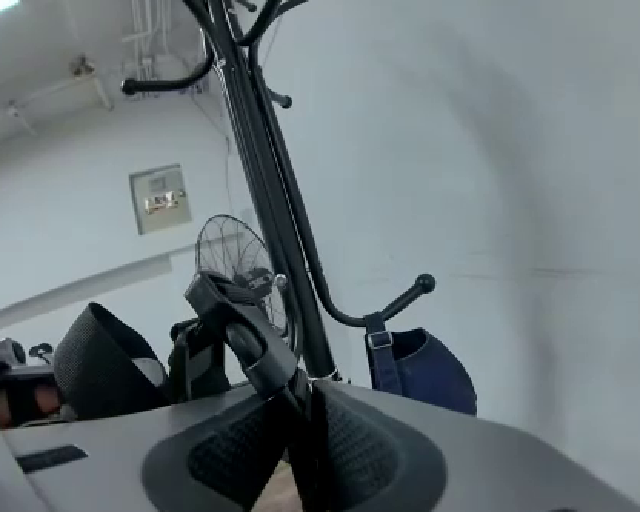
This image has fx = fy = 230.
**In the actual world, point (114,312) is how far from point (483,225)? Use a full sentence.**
Measured in 3D, the distance from point (114,312) to point (483,225) is 2.73 m.

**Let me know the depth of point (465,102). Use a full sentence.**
The camera is separated from point (465,102) by 0.42 m.

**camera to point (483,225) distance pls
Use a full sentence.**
The photo places point (483,225) at a depth of 0.46 m.

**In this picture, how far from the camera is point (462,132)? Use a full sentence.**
From the viewpoint of this photo, point (462,132) is 0.45 m away.

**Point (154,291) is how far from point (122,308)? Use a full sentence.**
Measured in 3D, the distance from point (122,308) to point (154,291) is 0.38 m.

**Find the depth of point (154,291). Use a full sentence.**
From the lens, point (154,291) is about 1.93 m away.

